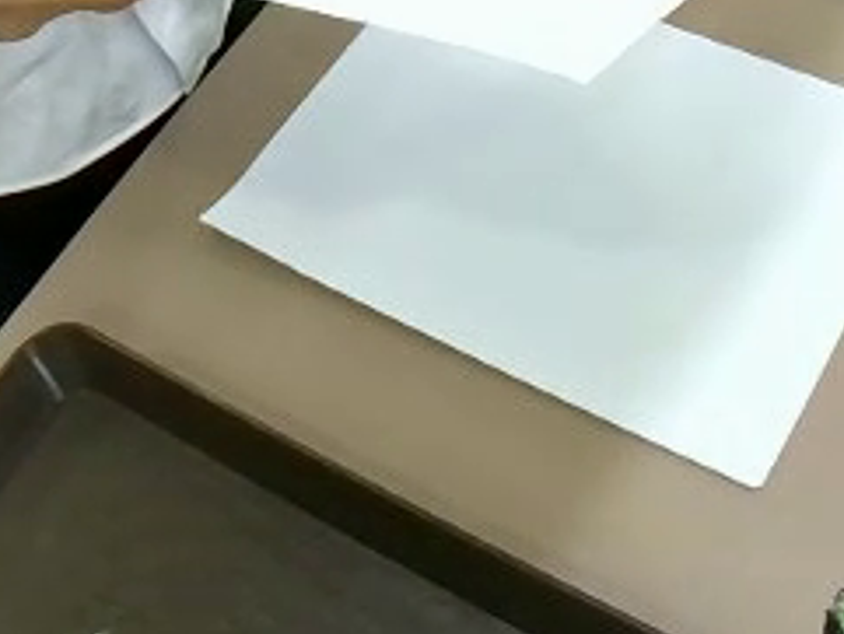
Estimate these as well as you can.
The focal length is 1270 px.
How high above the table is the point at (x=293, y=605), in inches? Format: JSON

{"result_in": 0.0}

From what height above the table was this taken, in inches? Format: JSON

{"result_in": 19.1}

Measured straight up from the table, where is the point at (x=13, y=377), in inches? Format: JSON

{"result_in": 0.8}

